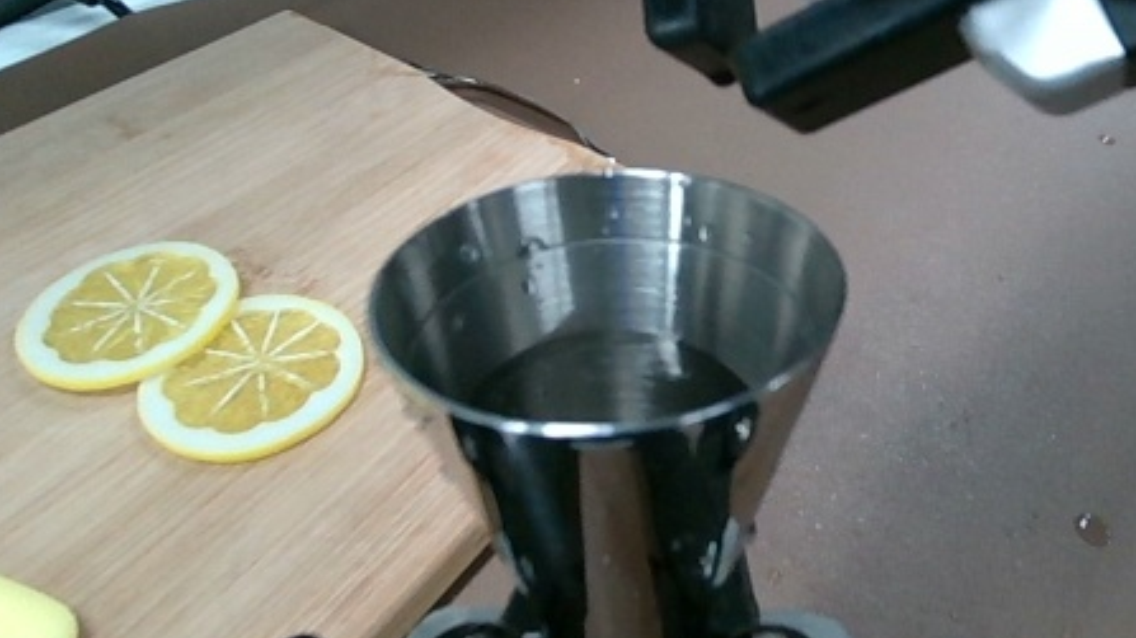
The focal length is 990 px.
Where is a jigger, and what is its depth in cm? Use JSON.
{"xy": [613, 334], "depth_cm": 12.0}
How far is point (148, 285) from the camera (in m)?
0.299
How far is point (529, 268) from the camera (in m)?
0.119
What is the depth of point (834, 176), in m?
0.424
